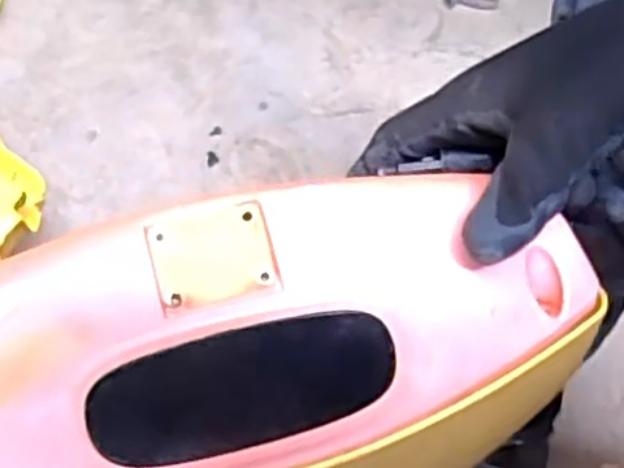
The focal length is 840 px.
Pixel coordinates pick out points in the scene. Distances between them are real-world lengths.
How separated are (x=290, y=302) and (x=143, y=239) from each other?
6.1 centimetres

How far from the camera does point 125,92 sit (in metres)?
0.96

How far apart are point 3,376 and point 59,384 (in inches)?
0.80

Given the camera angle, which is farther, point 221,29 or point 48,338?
point 221,29

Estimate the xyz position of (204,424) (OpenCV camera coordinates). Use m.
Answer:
(-0.040, 0.071, 0.310)

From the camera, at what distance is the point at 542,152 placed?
335 millimetres

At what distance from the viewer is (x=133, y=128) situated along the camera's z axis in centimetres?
93.5

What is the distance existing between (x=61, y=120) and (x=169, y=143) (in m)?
0.13

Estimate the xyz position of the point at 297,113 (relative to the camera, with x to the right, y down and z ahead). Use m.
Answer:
(-0.018, -0.136, 0.954)

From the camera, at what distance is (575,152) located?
334mm

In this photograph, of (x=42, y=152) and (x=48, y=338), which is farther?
(x=42, y=152)

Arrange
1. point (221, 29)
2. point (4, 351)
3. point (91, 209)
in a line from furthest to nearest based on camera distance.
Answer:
point (221, 29) → point (91, 209) → point (4, 351)

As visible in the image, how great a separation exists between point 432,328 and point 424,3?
77.0 centimetres

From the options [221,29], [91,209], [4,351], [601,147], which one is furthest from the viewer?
[221,29]

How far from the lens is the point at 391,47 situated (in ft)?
3.28

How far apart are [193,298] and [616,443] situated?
634mm

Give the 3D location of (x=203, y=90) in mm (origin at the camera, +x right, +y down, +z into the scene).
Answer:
(-127, -167, 970)

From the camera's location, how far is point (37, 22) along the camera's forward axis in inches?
39.32

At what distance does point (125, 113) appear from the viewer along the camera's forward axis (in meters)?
0.95

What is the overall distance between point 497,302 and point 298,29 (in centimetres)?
72.3

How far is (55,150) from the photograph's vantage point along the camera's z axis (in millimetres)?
917

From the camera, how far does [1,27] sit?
0.99 m

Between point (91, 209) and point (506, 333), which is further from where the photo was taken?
point (91, 209)
